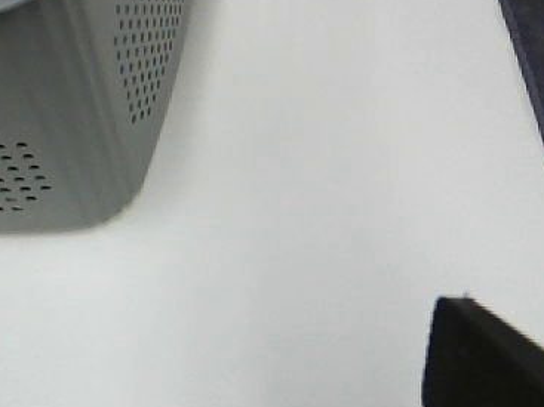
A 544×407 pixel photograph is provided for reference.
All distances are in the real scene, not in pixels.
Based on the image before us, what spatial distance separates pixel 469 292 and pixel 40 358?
22.5 centimetres

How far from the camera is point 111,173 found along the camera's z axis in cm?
38.0

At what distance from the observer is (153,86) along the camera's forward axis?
413 mm

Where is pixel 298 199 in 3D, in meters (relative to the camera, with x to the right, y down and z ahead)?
(0.015, -0.003, 0.425)

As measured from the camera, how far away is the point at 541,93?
46.1cm

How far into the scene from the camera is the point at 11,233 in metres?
0.414

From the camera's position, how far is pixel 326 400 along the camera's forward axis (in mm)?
366

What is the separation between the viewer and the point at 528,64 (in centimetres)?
47.3

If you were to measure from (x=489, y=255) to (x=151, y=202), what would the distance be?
0.189 metres

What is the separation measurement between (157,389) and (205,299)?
0.053 m

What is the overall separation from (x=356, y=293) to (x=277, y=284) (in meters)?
0.041

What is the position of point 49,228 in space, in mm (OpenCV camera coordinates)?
(-125, 14, 405)

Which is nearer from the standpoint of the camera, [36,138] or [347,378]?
[36,138]

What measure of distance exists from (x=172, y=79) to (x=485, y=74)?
19.7 centimetres

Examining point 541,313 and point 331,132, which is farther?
point 331,132

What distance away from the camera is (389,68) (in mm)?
474

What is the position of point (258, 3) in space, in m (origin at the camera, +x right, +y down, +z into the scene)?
(-0.009, -0.140, 0.505)

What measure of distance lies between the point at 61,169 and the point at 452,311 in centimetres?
27.1

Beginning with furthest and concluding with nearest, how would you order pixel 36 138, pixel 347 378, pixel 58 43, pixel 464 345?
pixel 347 378 > pixel 36 138 > pixel 58 43 > pixel 464 345

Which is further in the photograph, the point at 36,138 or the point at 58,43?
the point at 36,138

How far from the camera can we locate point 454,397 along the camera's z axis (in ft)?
0.374

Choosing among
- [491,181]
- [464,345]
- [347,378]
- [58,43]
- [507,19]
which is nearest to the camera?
[464,345]

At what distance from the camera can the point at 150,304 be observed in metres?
0.392
